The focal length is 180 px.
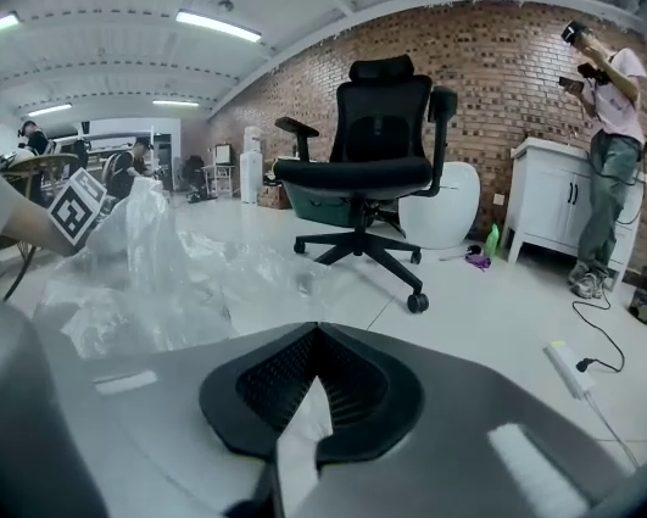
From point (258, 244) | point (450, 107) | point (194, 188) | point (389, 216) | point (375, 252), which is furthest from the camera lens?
point (194, 188)

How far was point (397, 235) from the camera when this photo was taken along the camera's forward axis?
141.6 cm

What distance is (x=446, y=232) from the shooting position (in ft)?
3.548

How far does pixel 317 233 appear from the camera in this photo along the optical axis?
1375 mm

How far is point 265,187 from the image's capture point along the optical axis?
2.451 meters

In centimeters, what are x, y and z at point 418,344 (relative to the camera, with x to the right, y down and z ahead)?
(25.3, 23.3, 44.9)

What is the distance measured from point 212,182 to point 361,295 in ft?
15.520

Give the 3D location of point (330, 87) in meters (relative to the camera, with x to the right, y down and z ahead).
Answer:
(0.103, -2.131, 1.723)

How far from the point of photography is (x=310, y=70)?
70.44 inches

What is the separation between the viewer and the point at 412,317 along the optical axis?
0.548 m

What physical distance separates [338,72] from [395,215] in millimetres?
1915

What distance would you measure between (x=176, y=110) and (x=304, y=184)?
6382 millimetres

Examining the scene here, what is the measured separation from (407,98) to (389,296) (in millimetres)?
929

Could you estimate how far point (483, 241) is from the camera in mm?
1325

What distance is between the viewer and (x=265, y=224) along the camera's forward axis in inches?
61.17

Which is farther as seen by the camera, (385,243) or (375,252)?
(385,243)

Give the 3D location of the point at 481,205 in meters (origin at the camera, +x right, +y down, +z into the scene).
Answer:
(1.375, -0.427, 1.261)

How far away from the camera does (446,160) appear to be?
1326 mm

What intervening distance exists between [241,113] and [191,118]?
8.026ft

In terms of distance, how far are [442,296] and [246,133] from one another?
3392 mm

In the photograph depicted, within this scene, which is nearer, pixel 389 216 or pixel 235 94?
pixel 389 216

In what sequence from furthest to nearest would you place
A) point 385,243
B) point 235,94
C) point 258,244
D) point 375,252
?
1. point 235,94
2. point 258,244
3. point 385,243
4. point 375,252

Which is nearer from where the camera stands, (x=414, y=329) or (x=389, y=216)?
(x=414, y=329)
